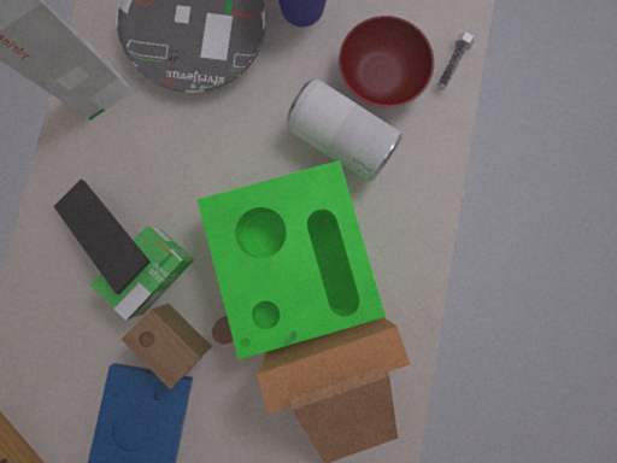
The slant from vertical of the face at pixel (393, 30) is 34°.
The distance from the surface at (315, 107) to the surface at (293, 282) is 188 mm.
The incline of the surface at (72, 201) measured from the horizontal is 21°.
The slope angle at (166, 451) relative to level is 0°.
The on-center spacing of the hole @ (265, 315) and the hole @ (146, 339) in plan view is 129 mm.
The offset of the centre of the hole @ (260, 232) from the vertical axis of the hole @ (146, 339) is 164 mm.
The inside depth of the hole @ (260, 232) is 37 mm.
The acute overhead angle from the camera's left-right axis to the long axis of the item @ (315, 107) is 33°.
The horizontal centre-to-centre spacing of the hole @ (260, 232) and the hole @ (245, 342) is 113 mm.
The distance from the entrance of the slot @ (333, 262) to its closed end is 59 mm.
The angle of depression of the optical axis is 85°.
